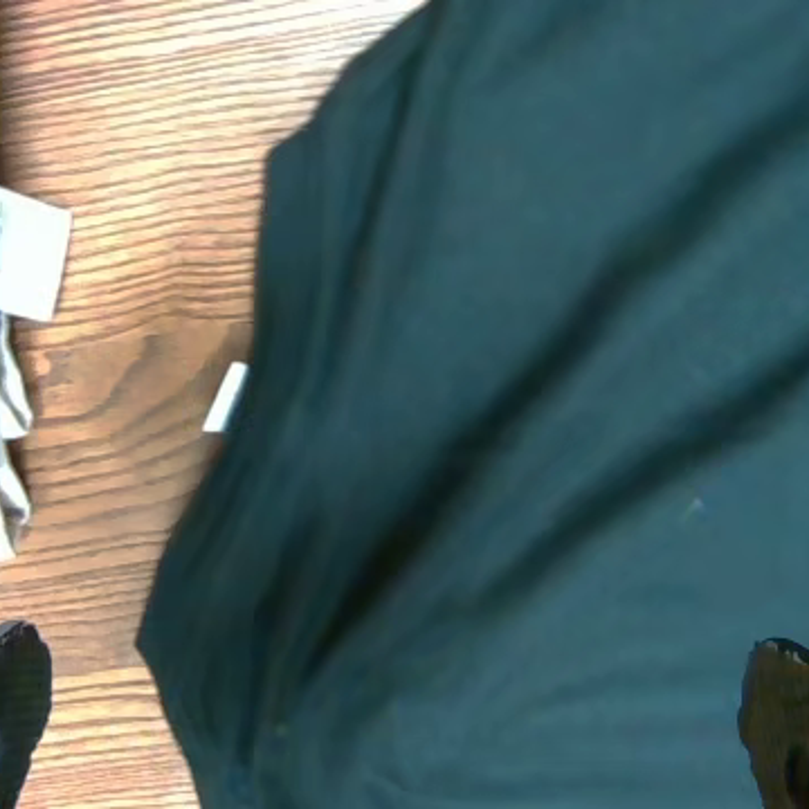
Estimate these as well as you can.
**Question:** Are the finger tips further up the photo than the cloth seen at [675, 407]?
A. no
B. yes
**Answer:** A

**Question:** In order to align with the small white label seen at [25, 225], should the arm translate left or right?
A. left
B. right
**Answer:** A

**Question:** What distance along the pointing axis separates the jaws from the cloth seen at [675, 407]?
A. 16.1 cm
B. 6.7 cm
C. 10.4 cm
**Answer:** A

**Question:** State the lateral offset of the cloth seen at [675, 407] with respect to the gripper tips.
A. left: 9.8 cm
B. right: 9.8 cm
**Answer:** B

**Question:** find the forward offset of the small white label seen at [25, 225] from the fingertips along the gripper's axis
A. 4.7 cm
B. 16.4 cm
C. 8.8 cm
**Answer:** B

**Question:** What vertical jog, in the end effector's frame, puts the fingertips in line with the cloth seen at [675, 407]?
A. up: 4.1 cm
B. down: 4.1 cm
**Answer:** B

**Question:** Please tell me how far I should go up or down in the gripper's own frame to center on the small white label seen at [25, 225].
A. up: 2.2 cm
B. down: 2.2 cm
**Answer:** A

